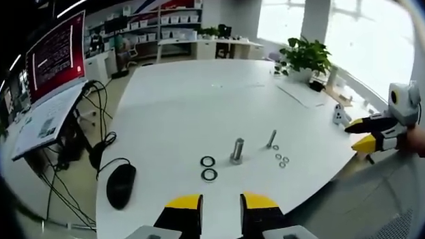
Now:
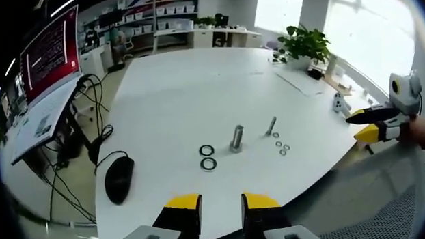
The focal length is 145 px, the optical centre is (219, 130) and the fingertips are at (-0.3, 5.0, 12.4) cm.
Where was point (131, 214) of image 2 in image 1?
[132, 219]
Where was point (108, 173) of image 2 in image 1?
[110, 179]
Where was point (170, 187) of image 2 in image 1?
[171, 195]
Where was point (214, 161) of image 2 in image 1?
[215, 172]
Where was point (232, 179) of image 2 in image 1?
[232, 190]
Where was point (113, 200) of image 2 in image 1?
[114, 205]
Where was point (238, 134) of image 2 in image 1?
[239, 146]
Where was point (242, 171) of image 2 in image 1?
[242, 182]
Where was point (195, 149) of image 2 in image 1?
[196, 160]
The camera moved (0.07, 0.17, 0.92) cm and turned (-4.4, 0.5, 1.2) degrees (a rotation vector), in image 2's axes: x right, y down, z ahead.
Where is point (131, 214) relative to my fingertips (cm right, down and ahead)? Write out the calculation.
Same point in image 1: (132, 219)
Lens distortion: too large to triangulate
Estimated depth: about 20.7 cm
Right of the camera: about -17.1 cm
Down from the camera: about 16.2 cm
From the fingertips = (right, down, depth) - fingertips = (-17.1, 16.2, 20.7) - (-0.3, 5.0, 12.4) = (-16.8, 11.2, 8.3) cm
Between the fingers? no
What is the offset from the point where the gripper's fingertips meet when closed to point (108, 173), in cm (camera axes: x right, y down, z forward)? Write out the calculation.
Same point in image 1: (110, 179)
Lens distortion: too large to triangulate
Estimated depth: about 23.1 cm
Right of the camera: about -23.8 cm
Down from the camera: about 9.1 cm
From the fingertips = (right, down, depth) - fingertips = (-23.8, 9.1, 23.1) - (-0.3, 5.0, 12.4) = (-23.5, 4.1, 10.7) cm
Between the fingers? no
